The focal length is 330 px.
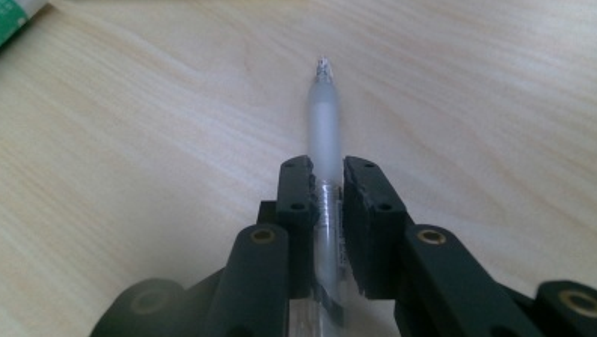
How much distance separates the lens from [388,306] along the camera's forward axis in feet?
0.33

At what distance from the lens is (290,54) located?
14.0 cm

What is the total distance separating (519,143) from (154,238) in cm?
13.6

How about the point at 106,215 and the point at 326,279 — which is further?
the point at 106,215

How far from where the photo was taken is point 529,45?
0.459 ft

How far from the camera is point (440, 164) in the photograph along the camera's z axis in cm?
12.0

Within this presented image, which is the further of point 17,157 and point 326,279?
point 17,157

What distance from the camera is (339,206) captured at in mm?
96

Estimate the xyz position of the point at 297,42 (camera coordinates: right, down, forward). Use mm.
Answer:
(0, -55, 142)

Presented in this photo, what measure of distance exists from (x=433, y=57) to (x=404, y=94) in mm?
23

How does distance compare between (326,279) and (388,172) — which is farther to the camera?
(388,172)

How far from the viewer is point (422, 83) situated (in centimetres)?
13.3

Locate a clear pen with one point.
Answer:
(324, 136)

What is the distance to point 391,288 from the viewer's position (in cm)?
7.6

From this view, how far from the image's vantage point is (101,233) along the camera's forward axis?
0.367 feet

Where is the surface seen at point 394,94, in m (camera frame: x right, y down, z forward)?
(0.039, -0.030, 0.131)

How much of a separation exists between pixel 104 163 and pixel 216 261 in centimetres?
5.8

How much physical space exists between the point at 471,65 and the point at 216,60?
108mm
